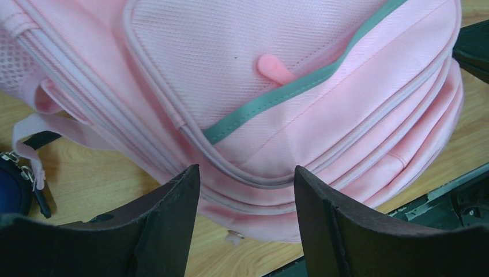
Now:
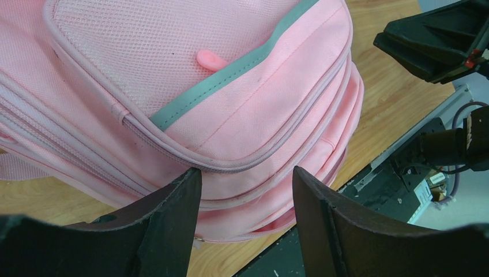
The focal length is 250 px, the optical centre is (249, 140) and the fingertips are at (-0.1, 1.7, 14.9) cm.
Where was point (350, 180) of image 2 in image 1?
[401, 207]
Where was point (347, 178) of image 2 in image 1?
[399, 204]
